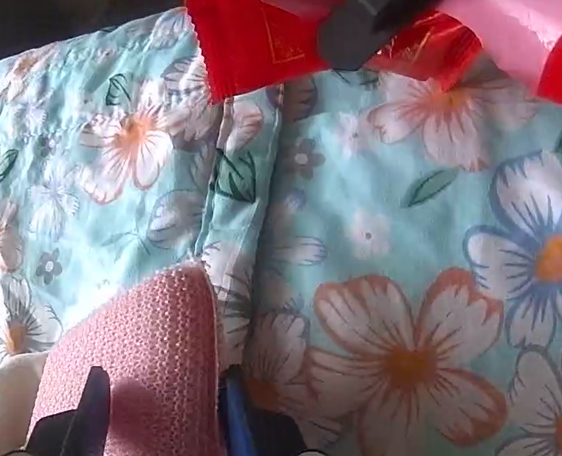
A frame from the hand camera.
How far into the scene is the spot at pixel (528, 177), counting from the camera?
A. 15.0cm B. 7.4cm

A

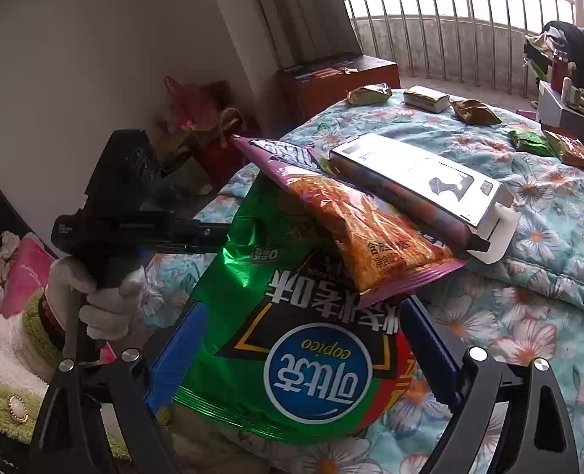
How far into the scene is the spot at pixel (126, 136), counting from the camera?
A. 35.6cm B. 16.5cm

B

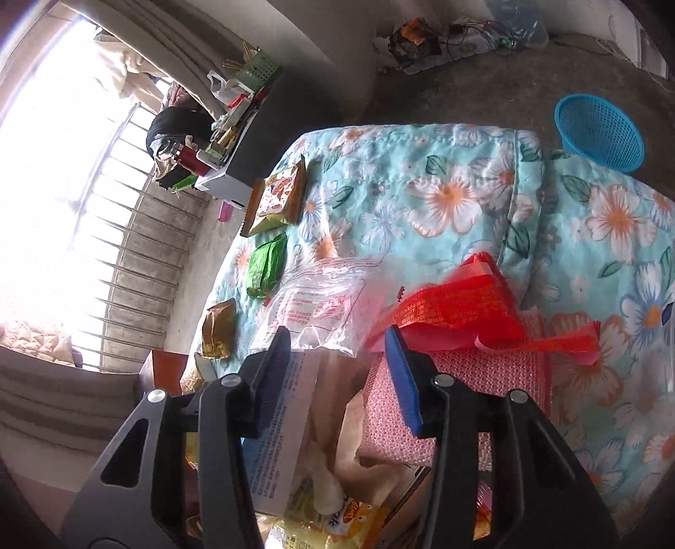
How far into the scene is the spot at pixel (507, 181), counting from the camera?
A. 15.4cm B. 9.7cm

A

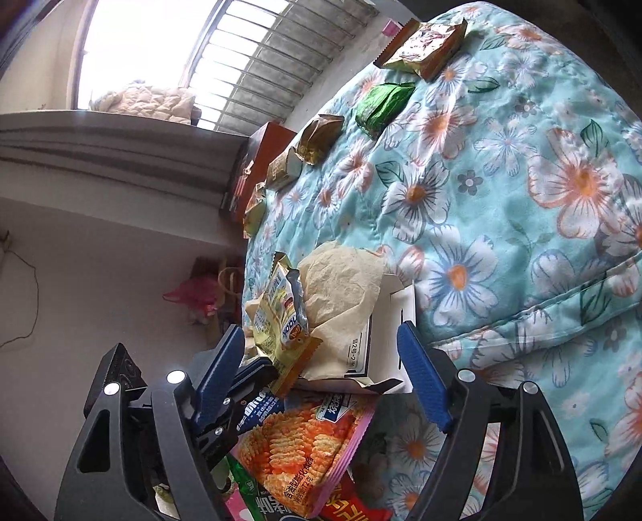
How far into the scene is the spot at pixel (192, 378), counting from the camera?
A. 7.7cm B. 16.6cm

A

